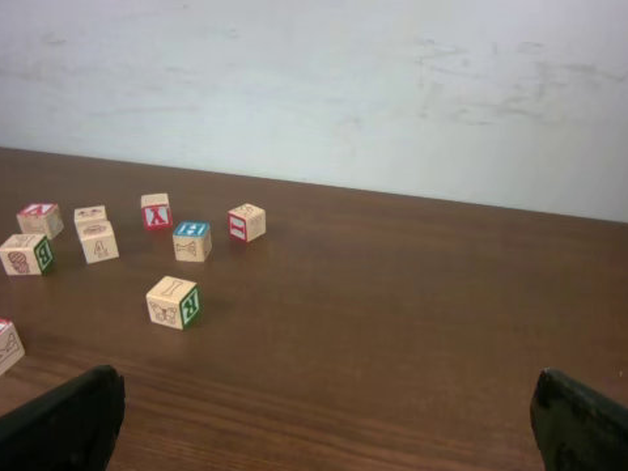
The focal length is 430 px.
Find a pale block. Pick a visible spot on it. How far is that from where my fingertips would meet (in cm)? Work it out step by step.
Where the fingertips would meet: pixel (325, 389), depth ≈ 9.5 cm
Pale block: pixel (25, 253), depth ≈ 39.7 cm
Forward = object depth − fingertip depth = 39.7 − 9.5 = 30.2 cm
Right of the fingertips ≈ -28.3 cm
Down from the fingertips ≈ -1.7 cm
Straight-line distance = √(forward² + right² + down²) = √(30.2² + (-28.3)² + (-1.7)²) = 41.4 cm
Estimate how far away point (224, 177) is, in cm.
65.8
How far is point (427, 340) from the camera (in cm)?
36.1
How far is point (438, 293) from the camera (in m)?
0.422
